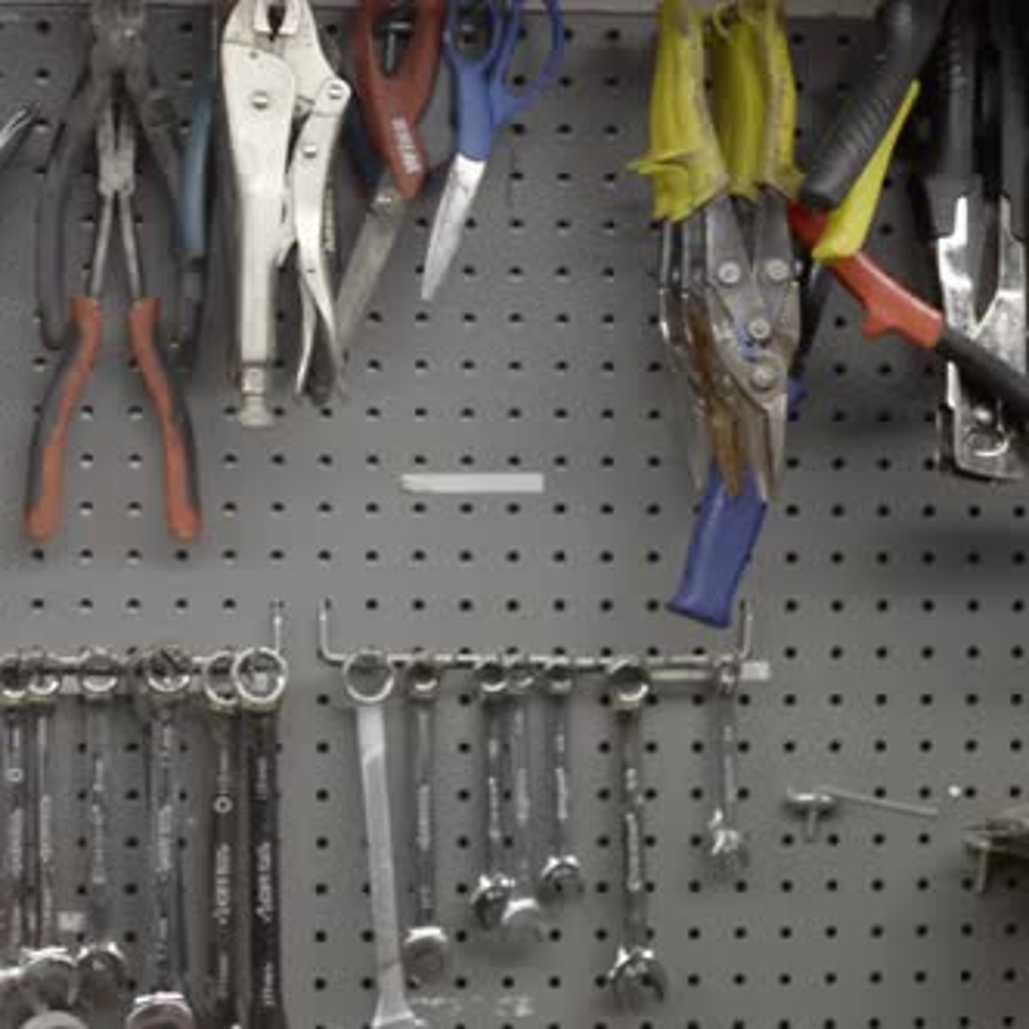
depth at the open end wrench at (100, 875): 4.8 feet
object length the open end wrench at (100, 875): 0.6 feet
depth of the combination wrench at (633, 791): 4.9 feet
